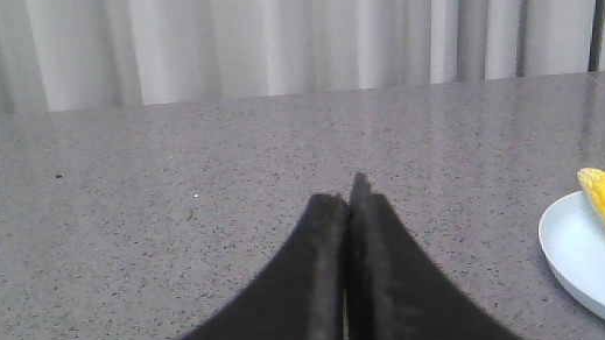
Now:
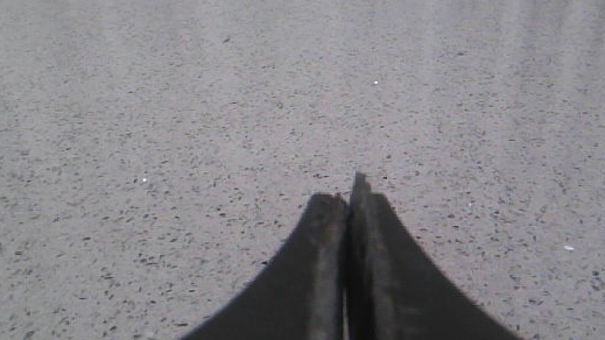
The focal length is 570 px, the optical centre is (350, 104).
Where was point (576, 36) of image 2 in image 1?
[482, 177]
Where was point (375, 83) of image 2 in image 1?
hidden
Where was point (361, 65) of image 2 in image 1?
hidden
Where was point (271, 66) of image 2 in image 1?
[229, 244]
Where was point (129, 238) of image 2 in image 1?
out of view
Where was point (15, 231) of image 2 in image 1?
out of view
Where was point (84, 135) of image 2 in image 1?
out of view
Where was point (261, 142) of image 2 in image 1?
hidden
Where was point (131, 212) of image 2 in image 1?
out of view
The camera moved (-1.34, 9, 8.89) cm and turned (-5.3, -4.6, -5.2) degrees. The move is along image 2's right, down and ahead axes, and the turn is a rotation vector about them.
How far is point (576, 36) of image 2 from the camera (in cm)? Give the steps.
Same point in image 1: (482, 177)
Lens distortion: small
Without the rotation = (482, 177) rotated by (5.3, 4.6, 5.2) degrees = (525, 139)
Shift in y = 139 − 36 = 103 px
Pixels from centre = 139 − 104 = 35 px
Depth = (focal length × move down − pixels from centre × move ahead) ÷ shift = (570 × 9 − 35 × 8.89) ÷ 103 = (5130 − 311.15) ÷ 103 = 4818.85 ÷ 103 = 46.8 cm
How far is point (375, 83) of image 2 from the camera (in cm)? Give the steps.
Same point in image 1: hidden, so can't triangulate
Depth by eye ≈ 38.0 cm
